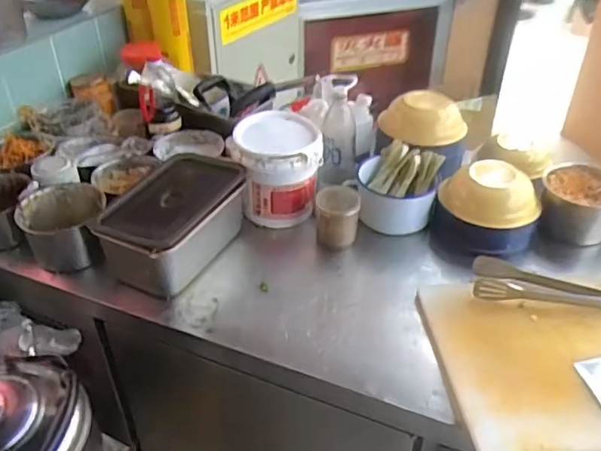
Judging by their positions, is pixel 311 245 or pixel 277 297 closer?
pixel 277 297

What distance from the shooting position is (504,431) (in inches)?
31.07

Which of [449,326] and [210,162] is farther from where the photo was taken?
[210,162]

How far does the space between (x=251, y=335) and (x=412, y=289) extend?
0.291m

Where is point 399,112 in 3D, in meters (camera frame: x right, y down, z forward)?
(0.212, -0.242, 1.229)

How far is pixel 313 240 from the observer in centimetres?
113.2

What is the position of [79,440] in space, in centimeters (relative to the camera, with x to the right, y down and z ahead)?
(-28.4, 27.6, 73.5)

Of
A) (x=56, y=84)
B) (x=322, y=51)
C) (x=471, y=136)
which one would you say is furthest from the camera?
(x=471, y=136)

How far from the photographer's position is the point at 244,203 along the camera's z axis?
1.106 m

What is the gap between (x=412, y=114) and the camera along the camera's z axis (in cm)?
122.4

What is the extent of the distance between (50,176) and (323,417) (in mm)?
819

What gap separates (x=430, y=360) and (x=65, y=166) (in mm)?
749

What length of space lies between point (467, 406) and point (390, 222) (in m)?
0.409

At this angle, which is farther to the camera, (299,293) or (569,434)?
(299,293)

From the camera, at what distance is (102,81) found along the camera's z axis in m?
1.352

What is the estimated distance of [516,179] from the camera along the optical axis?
1087 millimetres

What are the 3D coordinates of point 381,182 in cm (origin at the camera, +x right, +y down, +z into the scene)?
(16.6, -8.7, 116.7)

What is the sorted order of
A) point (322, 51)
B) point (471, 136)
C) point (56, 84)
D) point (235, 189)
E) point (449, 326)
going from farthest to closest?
point (471, 136) > point (322, 51) > point (56, 84) > point (235, 189) > point (449, 326)

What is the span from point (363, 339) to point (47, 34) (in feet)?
3.136

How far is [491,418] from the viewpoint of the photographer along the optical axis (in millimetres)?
803

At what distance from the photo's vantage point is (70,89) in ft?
4.250

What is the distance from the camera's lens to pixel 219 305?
0.973 metres

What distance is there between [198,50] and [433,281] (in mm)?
882
